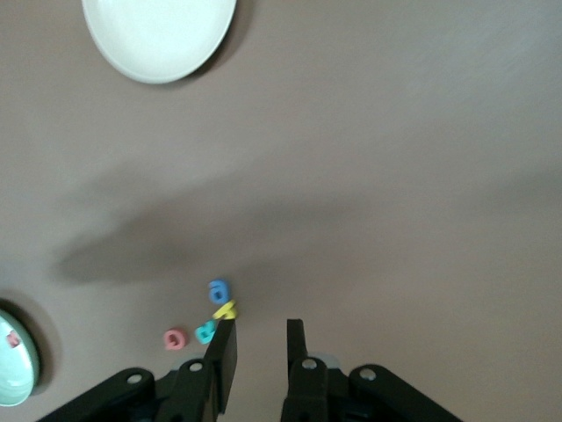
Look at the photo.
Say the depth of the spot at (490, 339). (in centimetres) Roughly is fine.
38 cm
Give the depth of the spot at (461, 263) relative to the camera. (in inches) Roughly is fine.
15 in
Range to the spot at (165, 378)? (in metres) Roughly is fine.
0.12 m
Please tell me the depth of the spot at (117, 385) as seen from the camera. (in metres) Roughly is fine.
0.10 m
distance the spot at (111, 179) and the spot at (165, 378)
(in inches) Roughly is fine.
17 in
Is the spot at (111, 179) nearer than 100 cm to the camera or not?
Yes
